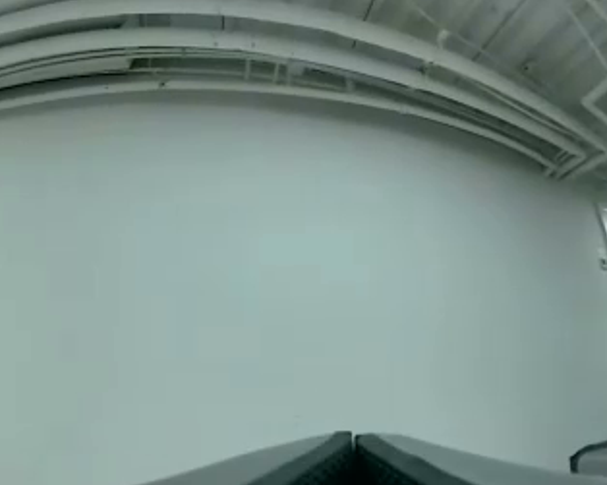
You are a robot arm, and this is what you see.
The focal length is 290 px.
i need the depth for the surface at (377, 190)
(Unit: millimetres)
1381 mm
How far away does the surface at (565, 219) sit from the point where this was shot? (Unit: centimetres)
160.9 cm
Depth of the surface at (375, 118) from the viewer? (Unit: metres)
1.567 m
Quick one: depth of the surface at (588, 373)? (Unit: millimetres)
1169 mm
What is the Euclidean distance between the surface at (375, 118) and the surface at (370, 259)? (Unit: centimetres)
84.1 cm
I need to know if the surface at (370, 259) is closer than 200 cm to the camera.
Yes
